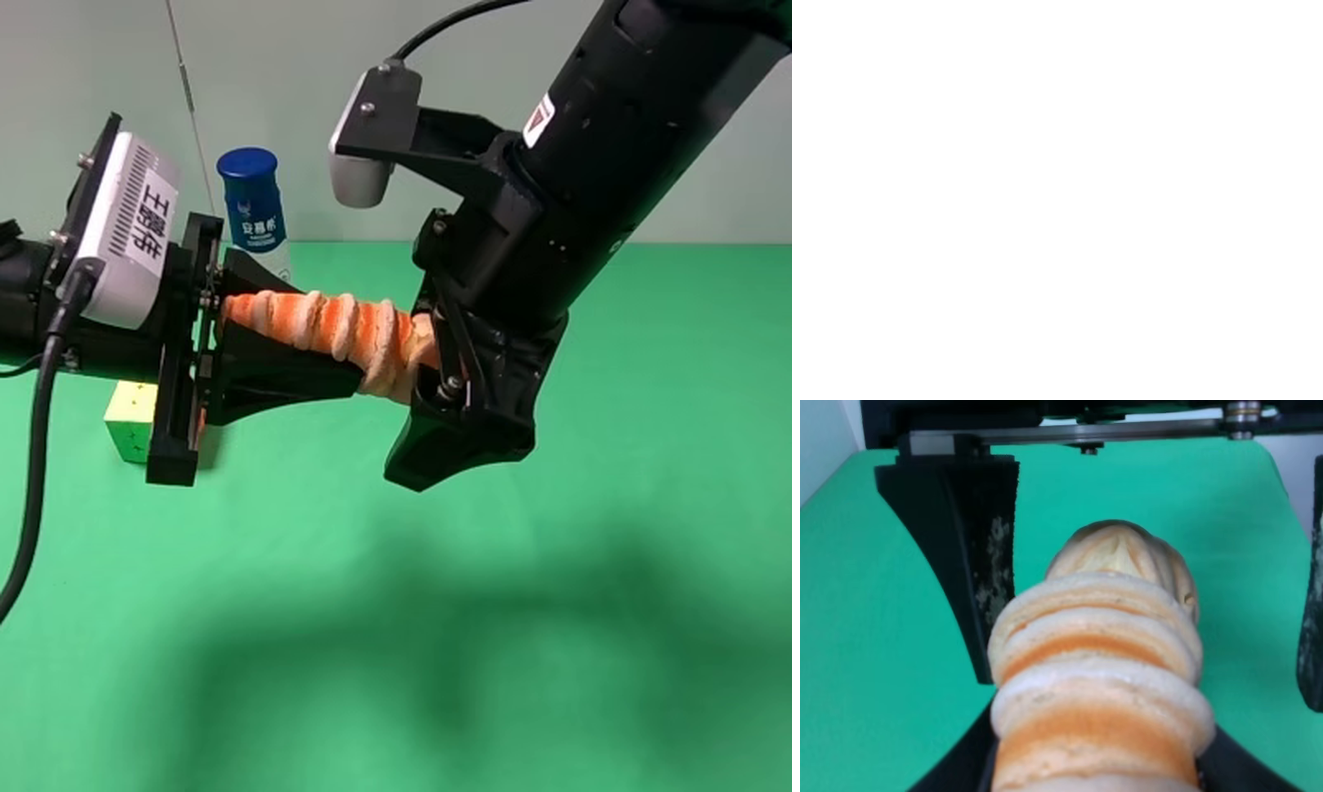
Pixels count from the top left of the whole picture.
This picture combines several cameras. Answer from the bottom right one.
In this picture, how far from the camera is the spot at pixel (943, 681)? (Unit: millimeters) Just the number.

270

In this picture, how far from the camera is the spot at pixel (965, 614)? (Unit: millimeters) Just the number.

126

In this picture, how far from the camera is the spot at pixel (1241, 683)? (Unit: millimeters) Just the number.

240

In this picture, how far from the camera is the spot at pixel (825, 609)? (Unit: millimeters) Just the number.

330

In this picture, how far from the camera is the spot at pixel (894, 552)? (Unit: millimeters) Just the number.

379

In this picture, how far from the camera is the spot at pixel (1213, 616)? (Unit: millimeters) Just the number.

283

